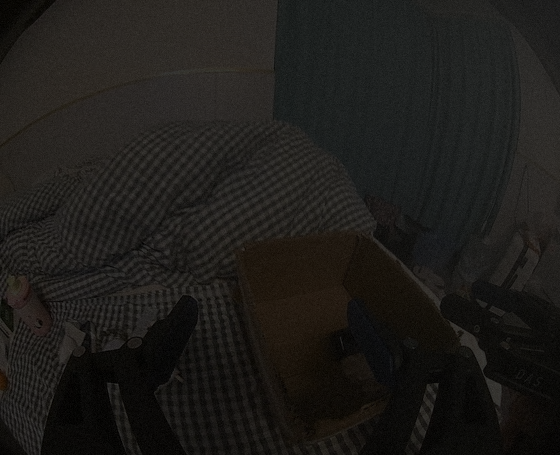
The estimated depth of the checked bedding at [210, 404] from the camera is 0.230 metres.
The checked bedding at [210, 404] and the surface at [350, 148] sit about 1.684 metres from each other.
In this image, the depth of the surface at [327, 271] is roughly 0.408 metres.
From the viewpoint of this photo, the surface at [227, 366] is 0.291 metres away.
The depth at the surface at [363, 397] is 0.240 metres.
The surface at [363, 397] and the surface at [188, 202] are 0.465 metres apart.
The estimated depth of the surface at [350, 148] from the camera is 1.522 metres.
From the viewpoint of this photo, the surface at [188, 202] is 0.396 metres away.
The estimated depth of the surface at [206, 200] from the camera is 0.420 metres.
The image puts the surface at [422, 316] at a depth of 0.243 metres.
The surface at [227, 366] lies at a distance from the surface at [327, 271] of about 0.252 metres.
